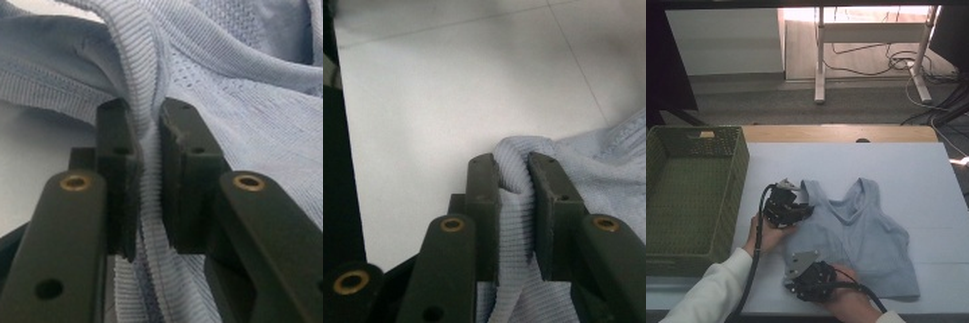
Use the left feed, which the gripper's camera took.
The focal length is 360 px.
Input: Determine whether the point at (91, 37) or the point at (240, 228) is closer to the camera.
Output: the point at (240, 228)
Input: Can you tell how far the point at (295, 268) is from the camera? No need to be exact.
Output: ~6 cm
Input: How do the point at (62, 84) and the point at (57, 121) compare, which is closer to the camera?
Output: the point at (62, 84)
